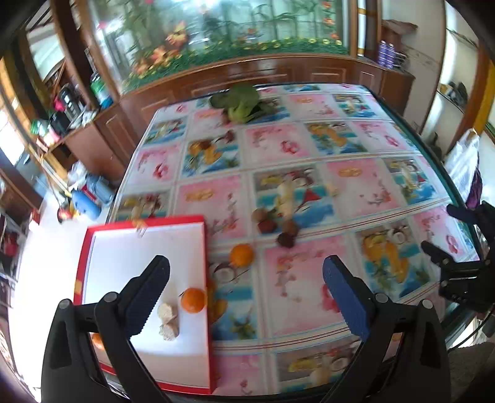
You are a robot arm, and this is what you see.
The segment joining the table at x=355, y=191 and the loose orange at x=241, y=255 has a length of 23 cm.
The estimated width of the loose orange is 3 cm.
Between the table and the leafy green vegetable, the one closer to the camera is the table.
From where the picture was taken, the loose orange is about 24 cm away.
